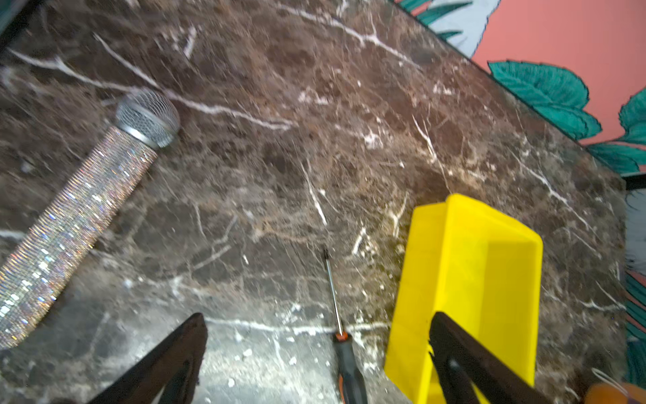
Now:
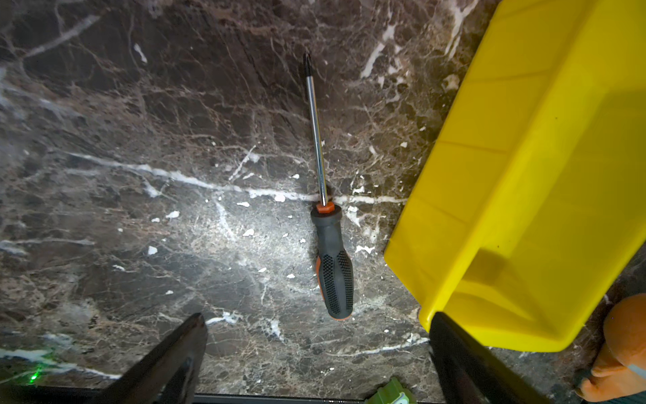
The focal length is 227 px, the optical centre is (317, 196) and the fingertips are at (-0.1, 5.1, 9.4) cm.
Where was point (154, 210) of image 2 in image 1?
[237, 351]
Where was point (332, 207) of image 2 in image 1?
[346, 335]
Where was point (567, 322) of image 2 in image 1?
out of view
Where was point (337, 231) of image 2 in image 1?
[351, 353]
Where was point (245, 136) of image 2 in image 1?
[293, 295]
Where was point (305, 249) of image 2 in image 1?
[330, 371]
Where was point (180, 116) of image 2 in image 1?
[260, 288]
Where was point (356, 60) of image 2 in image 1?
[349, 246]
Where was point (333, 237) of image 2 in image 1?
[349, 358]
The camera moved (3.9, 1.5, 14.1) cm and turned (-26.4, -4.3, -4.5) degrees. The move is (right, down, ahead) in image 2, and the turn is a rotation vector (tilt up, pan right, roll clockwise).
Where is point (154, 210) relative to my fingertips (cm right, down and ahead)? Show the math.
In image 1: (237, 351)
Lens distortion: small
Corrected for the turn = (237, 351) rotated by (26.4, 4.3, 4.5) degrees = (261, 221)
Parallax in x = 261 - 154 = 107 px
Pixels from centre = 261 - 317 = -56 px
Depth = (focal length × move right - pixels from centre × move ahead) / parallax = (227 × 3.9 - (-56) × 14.1) / 107 = (885.3 - (-789.6)) / 107 = 1674.9 / 107 = 15.7 cm
Right of the camera = (x - centre x) × depth / focal length = (154 - 317) × 15.7 / 227 = -11.3 cm
Down from the camera = (y - centre y) × depth / focal length = (210 - 196) × 15.7 / 227 = 1.0 cm
From the fingertips = (right, down, depth) - fingertips = (-11.3, 1.0, 15.7) - (-0.1, 5.1, 9.4) = (-11.2, -4.1, 6.3) cm
Would closing now pinch that exact spot? no
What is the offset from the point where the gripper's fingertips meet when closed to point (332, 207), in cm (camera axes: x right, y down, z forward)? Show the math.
In image 1: (346, 335)
Lens distortion: small, but non-square pixels can throw off triangulation
Depth ≈ 17.7 cm
Right of the camera = (x - centre x) × depth / focal length = (332 - 317) × 17.7 / 227 = 1.2 cm
Down from the camera = (y - centre y) × depth / focal length = (207 - 196) × 17.7 / 227 = 0.9 cm
From the fingertips = (right, down, depth) - fingertips = (1.2, 0.9, 17.7) - (-0.1, 5.1, 9.4) = (1.3, -4.2, 8.3) cm
Would closing now pinch that exact spot? no
